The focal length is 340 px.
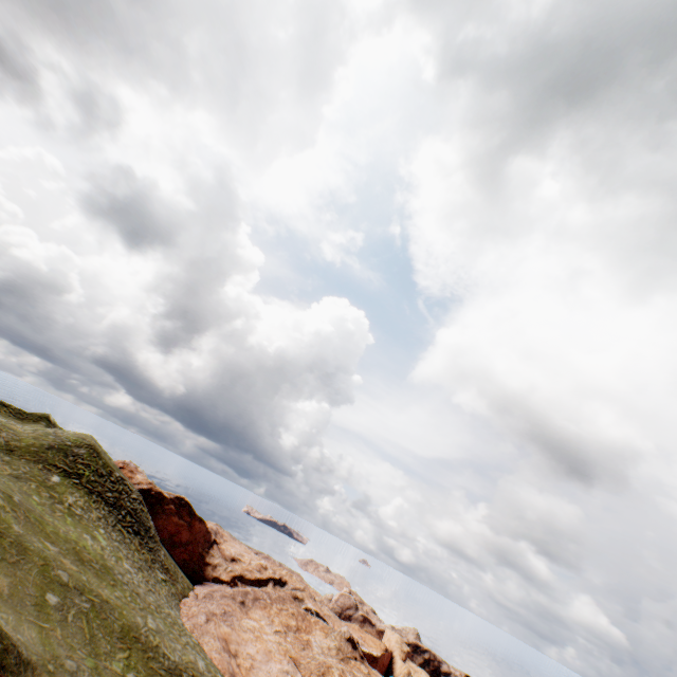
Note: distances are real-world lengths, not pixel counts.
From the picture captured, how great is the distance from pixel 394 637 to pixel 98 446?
76097 millimetres

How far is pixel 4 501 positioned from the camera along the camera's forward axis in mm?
21922

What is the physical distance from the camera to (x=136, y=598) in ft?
90.2

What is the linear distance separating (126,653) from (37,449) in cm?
2667

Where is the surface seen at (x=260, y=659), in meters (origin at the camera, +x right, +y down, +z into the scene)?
(-7.95, 32.81, 34.59)

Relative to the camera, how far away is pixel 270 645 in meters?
38.2

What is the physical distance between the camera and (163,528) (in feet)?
171

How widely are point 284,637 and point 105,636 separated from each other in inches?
1395

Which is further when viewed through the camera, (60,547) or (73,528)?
(73,528)

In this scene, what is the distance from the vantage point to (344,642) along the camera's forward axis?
5191 cm

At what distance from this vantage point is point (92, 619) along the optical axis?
771 inches

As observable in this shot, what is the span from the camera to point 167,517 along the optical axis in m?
53.2

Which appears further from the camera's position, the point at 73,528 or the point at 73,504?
the point at 73,504

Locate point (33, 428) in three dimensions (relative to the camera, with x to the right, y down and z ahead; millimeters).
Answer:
(-38147, 11305, 42312)

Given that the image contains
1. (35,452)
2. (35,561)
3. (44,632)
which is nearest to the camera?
(44,632)

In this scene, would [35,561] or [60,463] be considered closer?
[35,561]

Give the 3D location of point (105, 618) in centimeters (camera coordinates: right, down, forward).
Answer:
(-1422, 1706, 2064)

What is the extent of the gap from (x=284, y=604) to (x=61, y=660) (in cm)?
4869

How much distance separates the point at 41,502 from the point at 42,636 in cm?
1828

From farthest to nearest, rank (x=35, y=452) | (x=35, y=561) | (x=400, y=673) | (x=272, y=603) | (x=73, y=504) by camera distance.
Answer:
(x=400, y=673)
(x=272, y=603)
(x=35, y=452)
(x=73, y=504)
(x=35, y=561)

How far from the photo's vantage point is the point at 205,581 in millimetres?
56188

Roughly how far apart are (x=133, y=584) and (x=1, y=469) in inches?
612

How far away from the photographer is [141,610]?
84.7 ft
